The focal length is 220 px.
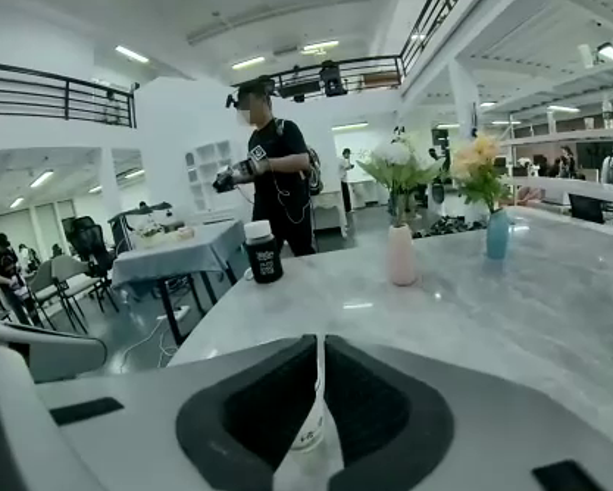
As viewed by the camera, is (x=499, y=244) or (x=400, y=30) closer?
(x=499, y=244)

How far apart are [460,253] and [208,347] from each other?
24.67 inches

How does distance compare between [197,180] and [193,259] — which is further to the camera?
[197,180]

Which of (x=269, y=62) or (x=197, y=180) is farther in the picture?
(x=269, y=62)

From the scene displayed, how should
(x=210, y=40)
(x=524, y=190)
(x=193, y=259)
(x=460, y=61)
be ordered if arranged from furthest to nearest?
(x=210, y=40), (x=524, y=190), (x=460, y=61), (x=193, y=259)

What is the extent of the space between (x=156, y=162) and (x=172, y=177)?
0.491 metres

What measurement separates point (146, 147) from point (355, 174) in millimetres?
4622

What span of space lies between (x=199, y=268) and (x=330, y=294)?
93.5cm

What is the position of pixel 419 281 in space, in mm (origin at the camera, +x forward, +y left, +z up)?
(446, -244, -81)

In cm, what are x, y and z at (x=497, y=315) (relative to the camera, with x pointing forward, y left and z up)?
(28.3, -30.6, -11.9)

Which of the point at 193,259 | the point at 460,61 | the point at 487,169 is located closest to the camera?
the point at 487,169

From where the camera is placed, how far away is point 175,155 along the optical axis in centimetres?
352.3

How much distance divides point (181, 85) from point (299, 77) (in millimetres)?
2641

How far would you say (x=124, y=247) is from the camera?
2910 millimetres

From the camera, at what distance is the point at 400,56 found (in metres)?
3.617

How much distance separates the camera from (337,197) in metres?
3.347

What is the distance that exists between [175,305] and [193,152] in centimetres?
268.7

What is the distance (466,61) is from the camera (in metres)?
1.962

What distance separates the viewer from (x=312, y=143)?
3.384 meters

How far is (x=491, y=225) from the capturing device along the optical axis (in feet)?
1.421

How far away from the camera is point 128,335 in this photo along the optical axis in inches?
69.50

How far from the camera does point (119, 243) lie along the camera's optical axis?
286.0cm

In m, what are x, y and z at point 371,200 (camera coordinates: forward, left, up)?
(5.328, -1.615, 1.114)
